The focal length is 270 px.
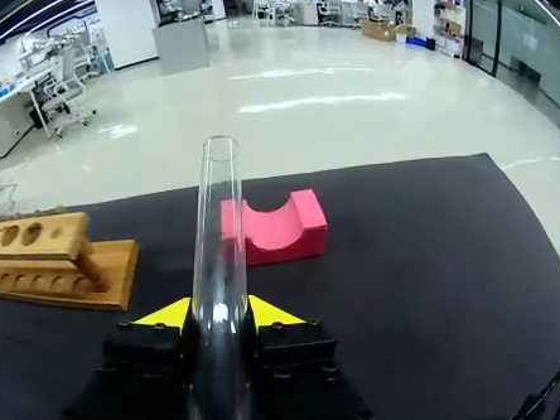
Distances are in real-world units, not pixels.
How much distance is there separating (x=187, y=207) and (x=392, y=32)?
614.0cm

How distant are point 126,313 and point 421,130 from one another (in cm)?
244.3

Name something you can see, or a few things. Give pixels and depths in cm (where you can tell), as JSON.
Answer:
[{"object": "pink block", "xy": [275, 227], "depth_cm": 21.5}, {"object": "clear glass test tube", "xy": [218, 251]}]

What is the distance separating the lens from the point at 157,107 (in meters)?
2.339

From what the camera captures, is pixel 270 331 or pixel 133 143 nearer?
pixel 270 331

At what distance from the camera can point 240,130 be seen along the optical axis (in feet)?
6.441

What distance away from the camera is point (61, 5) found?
9.604 ft

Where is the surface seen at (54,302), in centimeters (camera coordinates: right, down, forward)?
(-19.7, 8.8, 16.6)

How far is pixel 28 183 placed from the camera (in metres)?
1.527

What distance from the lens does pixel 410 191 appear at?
0.931 feet

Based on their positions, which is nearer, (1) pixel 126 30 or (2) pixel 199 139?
(2) pixel 199 139

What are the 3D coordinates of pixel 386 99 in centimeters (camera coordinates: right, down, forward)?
(115.1, -111.4, 244.4)

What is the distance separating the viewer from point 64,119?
2175mm

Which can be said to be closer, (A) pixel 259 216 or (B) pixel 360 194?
(A) pixel 259 216

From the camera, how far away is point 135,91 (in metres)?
2.783

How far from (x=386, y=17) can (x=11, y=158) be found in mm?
7644

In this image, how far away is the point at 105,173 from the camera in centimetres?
160.6

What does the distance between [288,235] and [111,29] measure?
521.6cm
